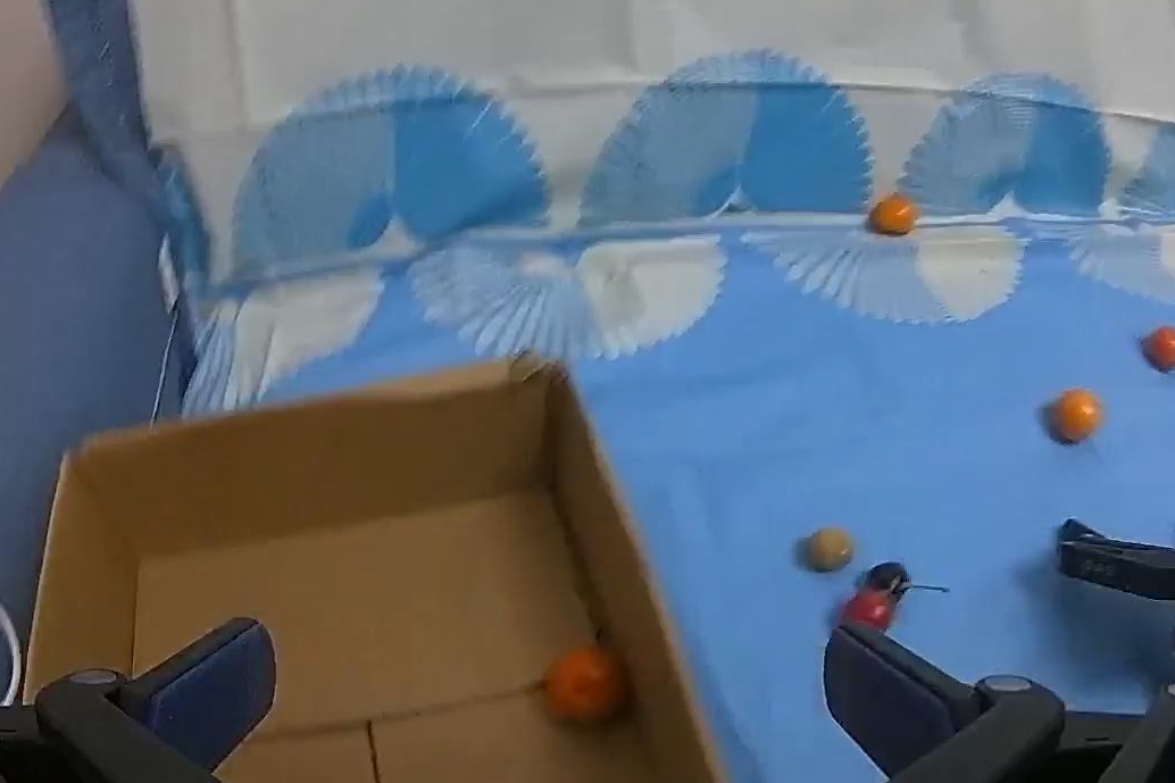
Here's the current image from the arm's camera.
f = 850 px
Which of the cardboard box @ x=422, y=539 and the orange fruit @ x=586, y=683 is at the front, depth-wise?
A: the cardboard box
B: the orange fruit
B: the orange fruit
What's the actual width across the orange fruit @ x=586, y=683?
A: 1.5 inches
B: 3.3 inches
A: 1.5 inches
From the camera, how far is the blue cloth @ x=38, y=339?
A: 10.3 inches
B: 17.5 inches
B: 17.5 inches
